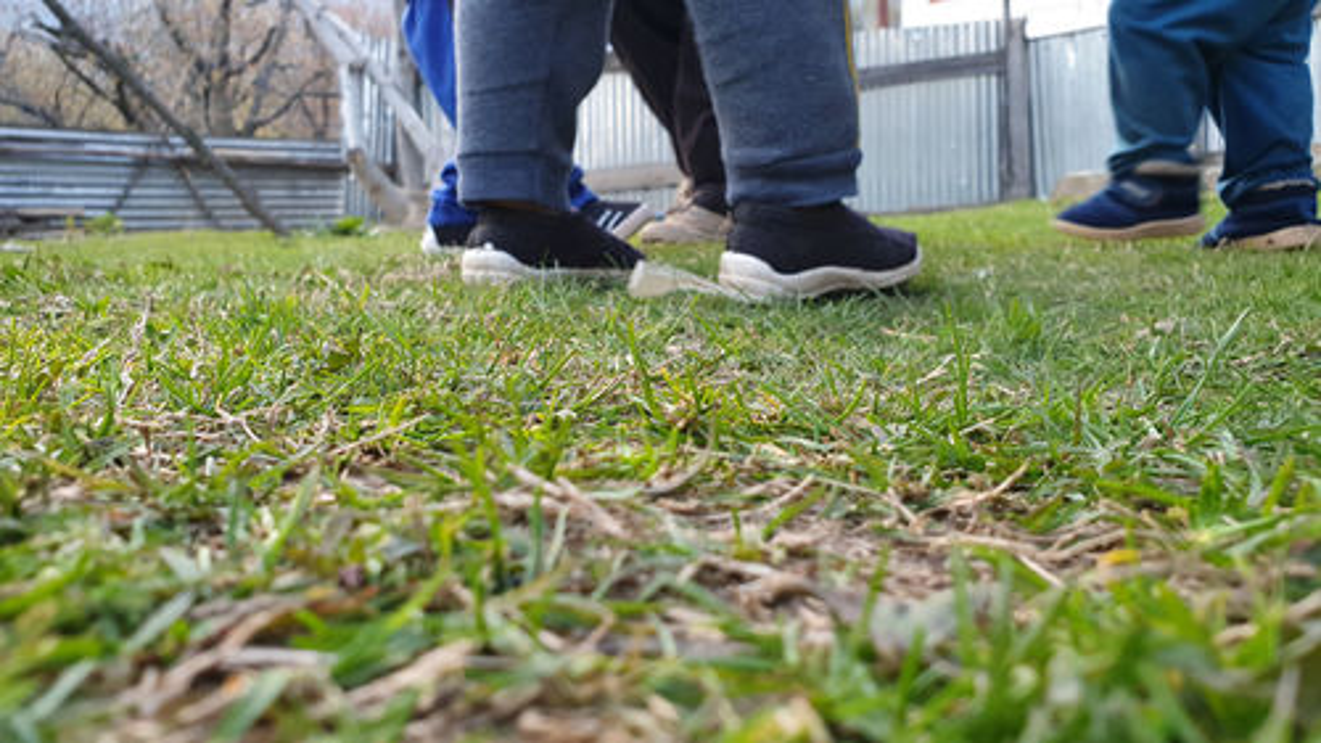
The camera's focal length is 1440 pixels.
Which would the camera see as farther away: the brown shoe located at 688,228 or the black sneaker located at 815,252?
brown shoe
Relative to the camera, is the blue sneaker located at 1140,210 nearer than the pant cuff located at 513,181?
no
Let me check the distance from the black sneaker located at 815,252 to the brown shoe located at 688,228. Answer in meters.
0.665
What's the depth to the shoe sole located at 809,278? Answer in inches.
48.1
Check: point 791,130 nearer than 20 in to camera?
no
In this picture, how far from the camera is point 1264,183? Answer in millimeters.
1678
